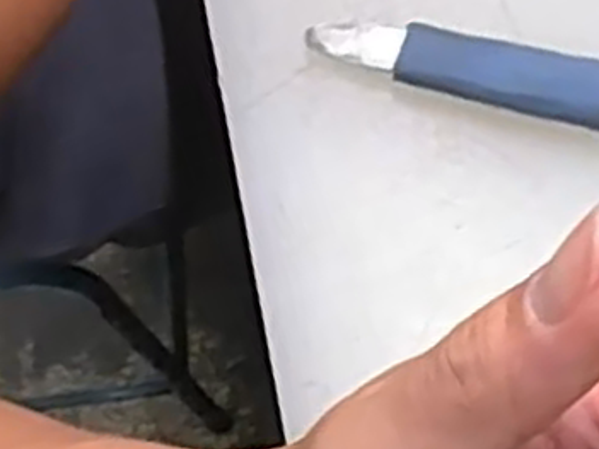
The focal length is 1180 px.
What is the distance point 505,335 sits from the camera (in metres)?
0.18

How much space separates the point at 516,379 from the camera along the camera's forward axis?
0.18 m

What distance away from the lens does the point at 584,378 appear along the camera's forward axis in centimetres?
18.0

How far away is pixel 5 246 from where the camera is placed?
0.75 m

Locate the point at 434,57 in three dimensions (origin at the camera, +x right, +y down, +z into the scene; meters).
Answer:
(0.060, -0.075, 0.521)

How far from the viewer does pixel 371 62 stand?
0.53m

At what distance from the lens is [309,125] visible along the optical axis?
1.751 ft

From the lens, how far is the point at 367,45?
0.54 metres

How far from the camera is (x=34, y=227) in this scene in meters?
0.75

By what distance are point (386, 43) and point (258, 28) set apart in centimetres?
6.1

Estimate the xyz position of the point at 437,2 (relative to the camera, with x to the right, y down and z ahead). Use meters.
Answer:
(0.066, -0.105, 0.552)

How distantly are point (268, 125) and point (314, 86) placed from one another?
0.03 meters

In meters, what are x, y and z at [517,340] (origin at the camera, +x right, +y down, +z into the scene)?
(0.034, 0.018, 0.182)

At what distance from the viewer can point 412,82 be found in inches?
20.71
